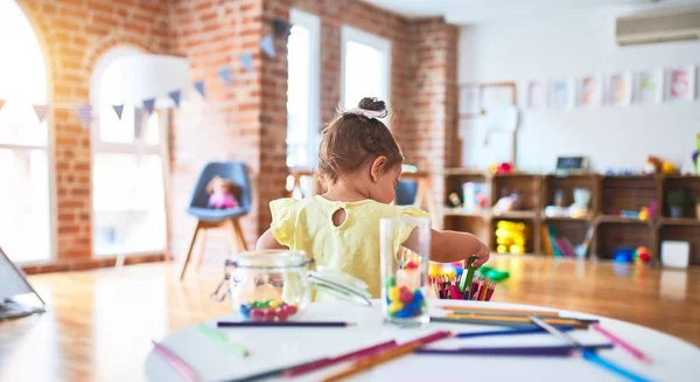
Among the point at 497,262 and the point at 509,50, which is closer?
the point at 497,262

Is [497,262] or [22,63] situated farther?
[497,262]

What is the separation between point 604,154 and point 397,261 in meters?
5.11

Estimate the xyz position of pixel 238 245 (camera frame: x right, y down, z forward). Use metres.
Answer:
(-0.73, 0.36, 3.95)

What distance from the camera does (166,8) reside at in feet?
15.9

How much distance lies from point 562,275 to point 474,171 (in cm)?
168

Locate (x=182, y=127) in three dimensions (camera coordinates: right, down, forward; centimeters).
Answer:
(-134, -50, 482)

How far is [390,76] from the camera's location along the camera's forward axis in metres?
5.91

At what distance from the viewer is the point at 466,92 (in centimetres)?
605

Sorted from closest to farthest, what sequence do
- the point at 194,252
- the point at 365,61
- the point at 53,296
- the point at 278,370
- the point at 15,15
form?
the point at 278,370 < the point at 53,296 < the point at 15,15 < the point at 194,252 < the point at 365,61

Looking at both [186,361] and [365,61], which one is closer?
[186,361]

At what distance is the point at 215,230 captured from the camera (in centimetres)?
452

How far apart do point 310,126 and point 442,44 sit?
173 cm

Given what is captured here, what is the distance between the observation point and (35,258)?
4039 millimetres

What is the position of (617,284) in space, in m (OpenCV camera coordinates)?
(1.76, 0.61, 3.95)

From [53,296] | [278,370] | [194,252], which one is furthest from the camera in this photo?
[194,252]

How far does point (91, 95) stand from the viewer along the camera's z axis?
432 centimetres

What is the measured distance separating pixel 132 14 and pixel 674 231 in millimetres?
4829

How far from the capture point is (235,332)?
78 cm

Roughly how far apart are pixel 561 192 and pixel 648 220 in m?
0.79

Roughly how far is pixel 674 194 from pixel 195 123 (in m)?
4.00

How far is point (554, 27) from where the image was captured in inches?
221

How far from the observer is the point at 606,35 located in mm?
5398
